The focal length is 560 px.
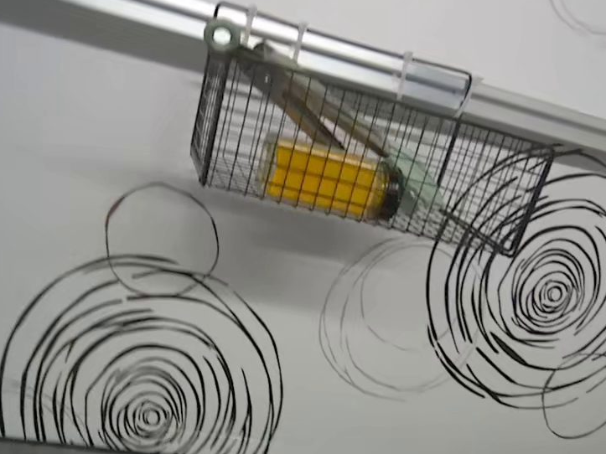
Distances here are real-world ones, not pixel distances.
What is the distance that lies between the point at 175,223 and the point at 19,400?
0.814ft

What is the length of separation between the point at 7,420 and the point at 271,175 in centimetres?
40.8

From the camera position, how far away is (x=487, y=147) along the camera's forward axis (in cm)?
66.0

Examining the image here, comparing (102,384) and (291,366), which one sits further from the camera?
(291,366)

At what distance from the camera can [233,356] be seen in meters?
0.63

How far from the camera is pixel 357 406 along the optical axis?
26.69 inches

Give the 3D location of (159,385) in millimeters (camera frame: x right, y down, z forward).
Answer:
(-165, 170, 612)

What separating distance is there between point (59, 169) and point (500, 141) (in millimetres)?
477

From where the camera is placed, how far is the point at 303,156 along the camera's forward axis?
1.344 ft

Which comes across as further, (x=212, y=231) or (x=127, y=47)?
(x=212, y=231)

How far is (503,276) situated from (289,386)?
0.29 metres

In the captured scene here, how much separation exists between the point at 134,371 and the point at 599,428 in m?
0.62

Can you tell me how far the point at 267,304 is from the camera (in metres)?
0.63

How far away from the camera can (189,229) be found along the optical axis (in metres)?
0.59

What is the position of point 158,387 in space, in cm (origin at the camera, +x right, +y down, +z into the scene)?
(-16.6, 17.2, 61.2)

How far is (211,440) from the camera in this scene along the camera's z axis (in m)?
0.64

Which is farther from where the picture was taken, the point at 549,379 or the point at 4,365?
the point at 549,379

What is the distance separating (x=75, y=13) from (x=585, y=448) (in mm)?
791

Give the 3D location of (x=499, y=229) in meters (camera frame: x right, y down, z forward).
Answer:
(0.225, 0.007, 0.685)

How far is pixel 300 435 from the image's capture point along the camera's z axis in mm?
664

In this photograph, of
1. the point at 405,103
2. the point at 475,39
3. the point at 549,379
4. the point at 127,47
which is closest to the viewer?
the point at 127,47

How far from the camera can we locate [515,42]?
63.0cm

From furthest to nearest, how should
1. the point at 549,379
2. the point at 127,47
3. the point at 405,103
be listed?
the point at 549,379
the point at 405,103
the point at 127,47
